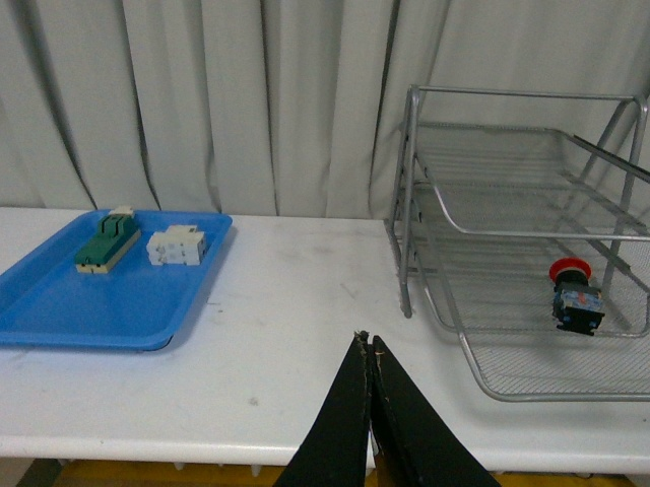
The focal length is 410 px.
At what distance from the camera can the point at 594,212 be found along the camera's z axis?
572 mm

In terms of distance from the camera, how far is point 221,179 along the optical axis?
0.725 meters

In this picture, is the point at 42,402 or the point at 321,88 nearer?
the point at 42,402

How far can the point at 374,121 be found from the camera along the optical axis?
0.650 metres

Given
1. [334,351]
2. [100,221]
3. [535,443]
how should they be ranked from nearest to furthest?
[535,443], [334,351], [100,221]

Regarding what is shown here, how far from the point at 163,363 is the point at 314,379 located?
0.562 ft

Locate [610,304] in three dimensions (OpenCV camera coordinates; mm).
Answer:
(391, 76, 549)

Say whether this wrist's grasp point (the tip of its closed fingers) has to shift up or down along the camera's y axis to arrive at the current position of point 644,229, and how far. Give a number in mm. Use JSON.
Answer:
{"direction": "up", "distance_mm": 45}

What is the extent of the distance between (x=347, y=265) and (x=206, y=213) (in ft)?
0.927

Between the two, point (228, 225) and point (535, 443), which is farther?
point (228, 225)

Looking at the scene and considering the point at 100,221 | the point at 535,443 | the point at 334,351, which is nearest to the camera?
the point at 535,443

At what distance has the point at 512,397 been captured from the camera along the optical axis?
0.310 meters

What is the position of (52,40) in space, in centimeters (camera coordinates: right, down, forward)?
(-41.4, -31.8, 61.0)

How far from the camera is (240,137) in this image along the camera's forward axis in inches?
26.68

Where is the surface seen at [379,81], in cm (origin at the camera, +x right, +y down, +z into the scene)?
(8.3, -25.7, 61.8)

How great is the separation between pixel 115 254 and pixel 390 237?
0.448 m

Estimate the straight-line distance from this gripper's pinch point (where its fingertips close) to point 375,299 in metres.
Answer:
0.468

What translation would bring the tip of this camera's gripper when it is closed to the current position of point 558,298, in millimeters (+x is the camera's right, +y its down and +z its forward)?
(214, 26, 283)

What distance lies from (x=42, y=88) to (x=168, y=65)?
22.0 centimetres

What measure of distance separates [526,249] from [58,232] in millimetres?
782

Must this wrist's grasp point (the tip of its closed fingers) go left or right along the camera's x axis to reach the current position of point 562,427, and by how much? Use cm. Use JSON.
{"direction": "right", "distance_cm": 22.3}

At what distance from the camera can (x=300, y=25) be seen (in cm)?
58.8

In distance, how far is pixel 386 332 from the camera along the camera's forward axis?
506mm

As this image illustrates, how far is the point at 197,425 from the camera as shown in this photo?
0.384 metres

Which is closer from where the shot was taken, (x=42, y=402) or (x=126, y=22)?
(x=42, y=402)

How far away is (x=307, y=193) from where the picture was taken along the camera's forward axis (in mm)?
745

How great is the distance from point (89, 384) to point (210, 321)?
14.6cm
